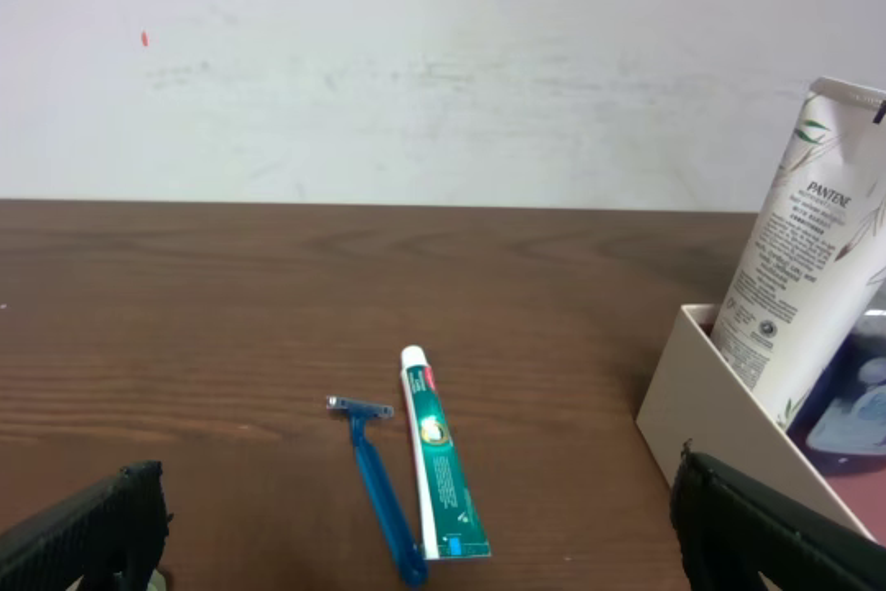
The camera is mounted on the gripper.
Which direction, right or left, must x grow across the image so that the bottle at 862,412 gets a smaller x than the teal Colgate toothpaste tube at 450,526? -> left
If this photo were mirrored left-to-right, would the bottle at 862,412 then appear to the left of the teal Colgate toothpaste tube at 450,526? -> yes
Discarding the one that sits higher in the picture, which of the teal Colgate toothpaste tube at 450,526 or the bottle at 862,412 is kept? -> the teal Colgate toothpaste tube
